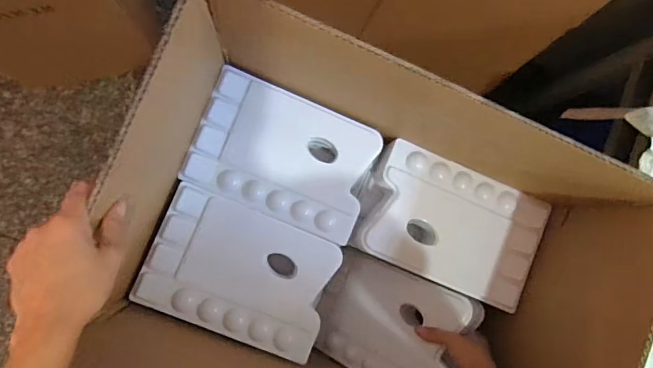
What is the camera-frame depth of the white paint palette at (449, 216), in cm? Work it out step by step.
Edge pixels: (362, 186), (532, 260)
Real size across the view ≈ 25.6 cm
Size in the image = √((532 − 362)² + (260 − 186)²) = 185 px
Focal length ≈ 460 px
Distance = focal length × real size ÷ size in the image = 460 × 25.6 ÷ 185 = 63.7 cm
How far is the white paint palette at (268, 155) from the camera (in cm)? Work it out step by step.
Edge pixels: (192, 143), (359, 212)
Real size across the view ≈ 23.9 cm
Size in the image = √((359 − 192)² + (212 − 143)²) = 181 px
Distance = focal length × real size ÷ size in the image = 460 × 23.9 ÷ 181 = 60.7 cm
